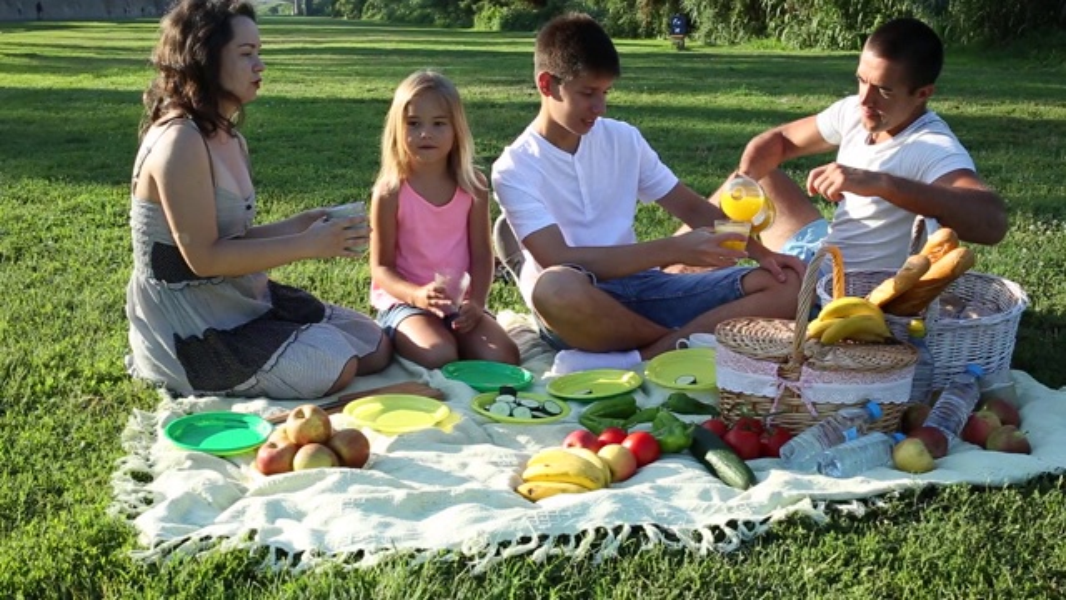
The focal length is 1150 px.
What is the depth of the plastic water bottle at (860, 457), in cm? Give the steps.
Edge pixels: (818, 462), (904, 437)
True size ≈ 27.5 cm
Apparent size = √((904 - 818)² + (462 - 437)²) = 90 px
Distance from the camera = focal length · true size / apparent size = 1150 · 27.5 / 90 = 351.4 cm
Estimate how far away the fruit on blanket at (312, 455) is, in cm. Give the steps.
Edge pixels: (292, 465), (338, 460)
True size ≈ 14.2 cm
Apparent size = √((338 - 292)² + (465 - 460)²) = 46 px
Distance from the camera = focal length · true size / apparent size = 1150 · 14.2 / 46 = 355.0 cm
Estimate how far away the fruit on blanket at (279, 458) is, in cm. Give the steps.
Edge pixels: (255, 458), (293, 458)
True size ≈ 11.9 cm
Apparent size = 293 - 255 = 38 px
Distance from the camera = focal length · true size / apparent size = 1150 · 11.9 / 38 = 360.1 cm
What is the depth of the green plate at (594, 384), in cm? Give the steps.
Edge pixels: (546, 390), (643, 379)
True size ≈ 37.8 cm
Apparent size = √((643 - 546)² + (390 - 379)²) = 98 px
Distance from the camera = focal length · true size / apparent size = 1150 · 37.8 / 98 = 443.6 cm
